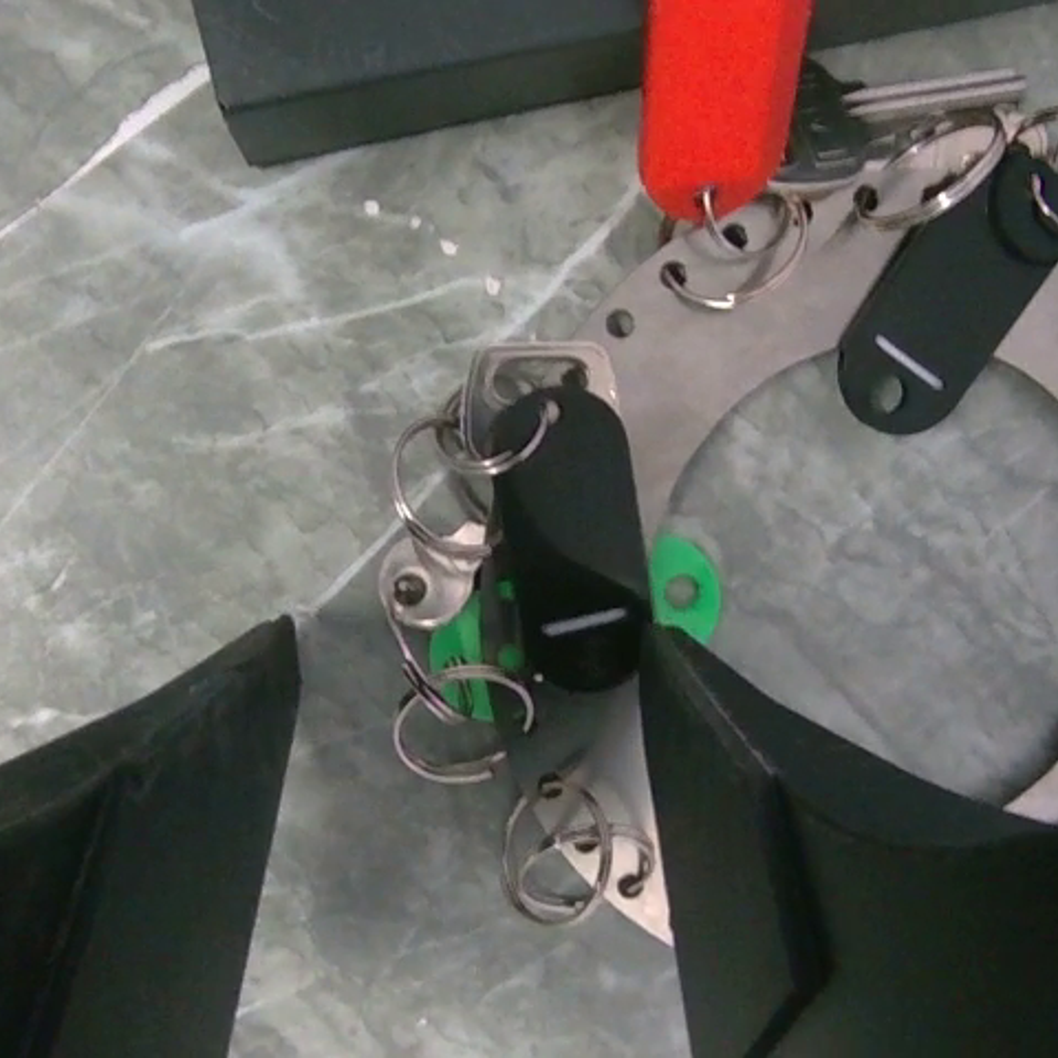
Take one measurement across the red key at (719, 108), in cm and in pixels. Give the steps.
True span ~ 2.1 cm
Edges: (644, 104), (789, 112)
Span in the image = sqrt((789 - 644)**2 + (112 - 104)**2) = 145 px
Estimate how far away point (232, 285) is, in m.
0.148
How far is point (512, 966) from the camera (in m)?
0.164
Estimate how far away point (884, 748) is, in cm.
16.7
